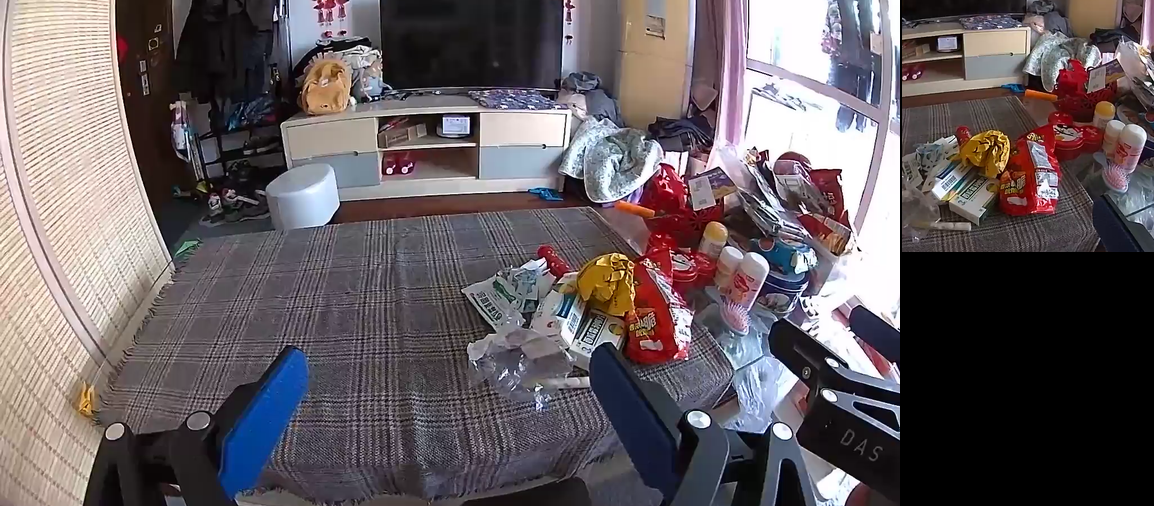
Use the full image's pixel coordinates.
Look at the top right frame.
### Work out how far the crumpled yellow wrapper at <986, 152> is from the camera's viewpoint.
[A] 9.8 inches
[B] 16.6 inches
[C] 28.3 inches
[B] 16.6 inches

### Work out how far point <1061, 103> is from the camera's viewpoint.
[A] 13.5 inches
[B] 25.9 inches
[B] 25.9 inches

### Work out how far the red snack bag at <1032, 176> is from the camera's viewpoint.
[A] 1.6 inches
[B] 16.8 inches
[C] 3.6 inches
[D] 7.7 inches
[B] 16.8 inches

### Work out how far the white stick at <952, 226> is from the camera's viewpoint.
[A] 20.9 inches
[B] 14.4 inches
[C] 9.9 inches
[B] 14.4 inches

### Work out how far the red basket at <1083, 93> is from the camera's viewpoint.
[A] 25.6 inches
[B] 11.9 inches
[A] 25.6 inches

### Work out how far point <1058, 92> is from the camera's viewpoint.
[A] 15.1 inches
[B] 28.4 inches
[B] 28.4 inches

